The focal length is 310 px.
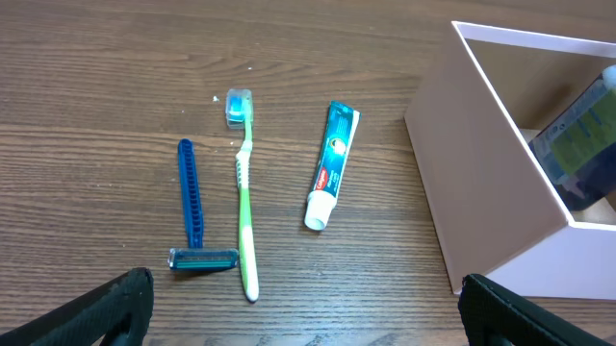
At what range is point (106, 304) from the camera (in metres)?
0.07

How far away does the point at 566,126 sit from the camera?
0.893 feet

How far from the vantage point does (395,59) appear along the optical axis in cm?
39.6

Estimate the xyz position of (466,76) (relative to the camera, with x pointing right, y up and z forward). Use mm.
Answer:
(112, 70, 223)

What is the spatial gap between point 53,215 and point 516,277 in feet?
0.99

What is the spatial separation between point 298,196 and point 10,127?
0.24m

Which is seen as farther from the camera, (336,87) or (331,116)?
(336,87)

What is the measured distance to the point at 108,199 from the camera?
0.732 ft

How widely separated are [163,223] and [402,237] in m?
0.18

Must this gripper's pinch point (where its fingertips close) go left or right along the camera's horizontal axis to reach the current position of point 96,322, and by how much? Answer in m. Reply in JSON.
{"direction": "left", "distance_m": 0.048}

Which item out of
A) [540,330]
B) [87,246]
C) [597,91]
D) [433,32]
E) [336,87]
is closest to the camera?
[540,330]

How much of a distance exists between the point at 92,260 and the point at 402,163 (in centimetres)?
24.9

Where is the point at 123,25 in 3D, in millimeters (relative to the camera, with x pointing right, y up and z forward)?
(-216, 173, 358)

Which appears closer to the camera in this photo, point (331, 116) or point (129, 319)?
point (129, 319)

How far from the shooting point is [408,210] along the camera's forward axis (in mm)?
255

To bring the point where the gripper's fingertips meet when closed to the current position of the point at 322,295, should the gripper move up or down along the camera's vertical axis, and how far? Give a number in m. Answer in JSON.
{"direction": "down", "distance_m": 0.046}

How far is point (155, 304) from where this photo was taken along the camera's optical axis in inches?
7.33

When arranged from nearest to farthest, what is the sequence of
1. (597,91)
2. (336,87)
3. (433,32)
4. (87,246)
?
(87,246), (597,91), (336,87), (433,32)

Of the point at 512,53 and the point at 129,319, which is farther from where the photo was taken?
the point at 512,53

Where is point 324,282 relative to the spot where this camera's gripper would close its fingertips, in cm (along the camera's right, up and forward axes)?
(1.1, -3.9, 11.4)

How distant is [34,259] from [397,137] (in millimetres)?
295

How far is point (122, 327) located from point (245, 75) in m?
0.29

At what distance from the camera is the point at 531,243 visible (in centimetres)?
15.6

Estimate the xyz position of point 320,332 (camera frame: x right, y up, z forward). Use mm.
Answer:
(7, -97, 190)

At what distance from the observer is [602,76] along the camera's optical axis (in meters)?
0.25

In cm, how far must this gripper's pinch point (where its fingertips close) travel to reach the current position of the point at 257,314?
11.4

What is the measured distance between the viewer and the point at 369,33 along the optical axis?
429 millimetres
